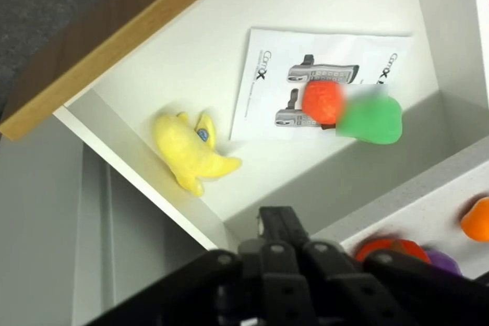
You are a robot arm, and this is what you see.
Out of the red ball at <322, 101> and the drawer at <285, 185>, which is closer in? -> the red ball
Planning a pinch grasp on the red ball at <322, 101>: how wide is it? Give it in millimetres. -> 54 millimetres
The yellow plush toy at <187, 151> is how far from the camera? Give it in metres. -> 0.477 metres
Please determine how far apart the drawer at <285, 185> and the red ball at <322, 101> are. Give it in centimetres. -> 15.7 centimetres
